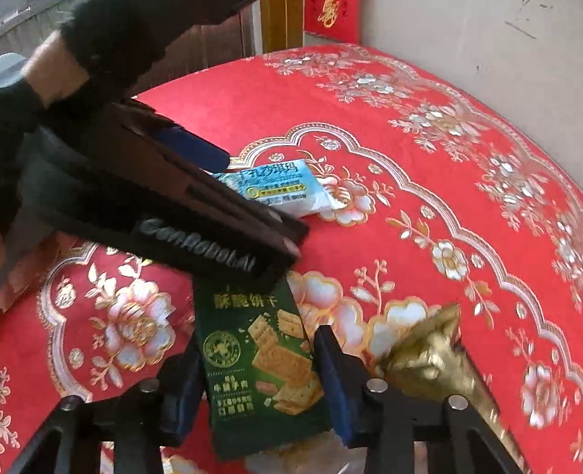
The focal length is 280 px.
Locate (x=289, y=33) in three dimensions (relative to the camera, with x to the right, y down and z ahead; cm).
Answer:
(0.9, -47.5, 53.2)

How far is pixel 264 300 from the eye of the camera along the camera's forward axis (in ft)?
0.37

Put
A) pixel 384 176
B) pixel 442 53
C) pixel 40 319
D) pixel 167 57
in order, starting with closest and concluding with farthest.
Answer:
pixel 40 319
pixel 384 176
pixel 442 53
pixel 167 57

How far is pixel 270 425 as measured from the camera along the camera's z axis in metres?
0.09

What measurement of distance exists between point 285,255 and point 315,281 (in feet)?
0.21

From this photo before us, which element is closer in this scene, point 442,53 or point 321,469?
point 321,469

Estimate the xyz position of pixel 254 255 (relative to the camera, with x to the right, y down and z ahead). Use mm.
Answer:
(-11, 5, 83)

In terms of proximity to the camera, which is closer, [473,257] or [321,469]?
[321,469]

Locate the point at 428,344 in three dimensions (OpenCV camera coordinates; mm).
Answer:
(56, 41, 97)

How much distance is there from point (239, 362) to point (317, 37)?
2.162ft

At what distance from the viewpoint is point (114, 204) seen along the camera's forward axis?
51mm

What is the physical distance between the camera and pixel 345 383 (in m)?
0.08

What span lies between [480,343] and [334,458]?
10.3 cm

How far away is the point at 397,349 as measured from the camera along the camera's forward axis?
0.342ft

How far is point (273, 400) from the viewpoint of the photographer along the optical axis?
89 mm

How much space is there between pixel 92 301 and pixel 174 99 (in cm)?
24.4

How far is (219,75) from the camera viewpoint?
0.32 meters

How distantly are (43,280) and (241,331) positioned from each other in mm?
156

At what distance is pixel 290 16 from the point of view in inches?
19.58

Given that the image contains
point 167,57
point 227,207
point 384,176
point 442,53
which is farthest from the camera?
point 167,57

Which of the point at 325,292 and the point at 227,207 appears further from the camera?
the point at 325,292

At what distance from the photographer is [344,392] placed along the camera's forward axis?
76 millimetres

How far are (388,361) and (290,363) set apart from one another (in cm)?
4.1
